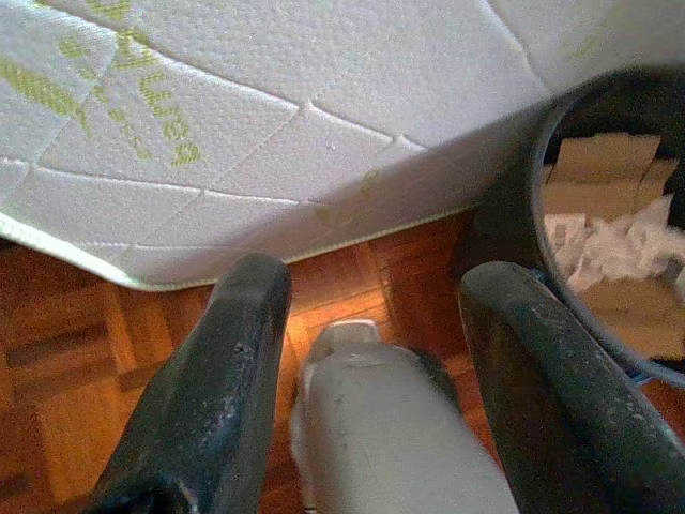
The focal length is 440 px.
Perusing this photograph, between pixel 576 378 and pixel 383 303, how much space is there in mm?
567

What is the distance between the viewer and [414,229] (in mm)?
644

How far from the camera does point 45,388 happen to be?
56.4 cm

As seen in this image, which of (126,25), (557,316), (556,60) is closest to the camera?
(557,316)

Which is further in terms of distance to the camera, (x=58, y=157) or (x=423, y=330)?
(x=423, y=330)

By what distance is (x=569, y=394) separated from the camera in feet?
0.198

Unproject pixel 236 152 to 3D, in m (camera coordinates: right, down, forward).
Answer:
(-0.068, -0.065, 0.272)

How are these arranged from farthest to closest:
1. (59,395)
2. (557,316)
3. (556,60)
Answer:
1. (59,395)
2. (556,60)
3. (557,316)

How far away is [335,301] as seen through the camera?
2.049 ft

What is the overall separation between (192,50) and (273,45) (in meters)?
0.036

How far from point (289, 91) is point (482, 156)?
248mm

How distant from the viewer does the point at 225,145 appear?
0.261 m

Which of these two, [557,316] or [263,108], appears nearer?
[557,316]

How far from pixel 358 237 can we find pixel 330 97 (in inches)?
12.44

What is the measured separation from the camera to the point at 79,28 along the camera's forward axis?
0.162 meters

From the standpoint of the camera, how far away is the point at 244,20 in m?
0.182

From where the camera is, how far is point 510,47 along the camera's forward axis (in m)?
0.265

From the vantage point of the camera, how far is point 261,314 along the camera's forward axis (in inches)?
2.81

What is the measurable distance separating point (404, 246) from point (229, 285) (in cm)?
57.0

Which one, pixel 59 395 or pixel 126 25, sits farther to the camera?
pixel 59 395

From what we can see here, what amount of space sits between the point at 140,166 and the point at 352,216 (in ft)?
0.822

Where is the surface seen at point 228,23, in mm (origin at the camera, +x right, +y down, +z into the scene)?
(-49, -97, 180)

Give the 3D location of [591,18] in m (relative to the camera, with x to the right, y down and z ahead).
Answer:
(0.152, -0.147, 0.268)
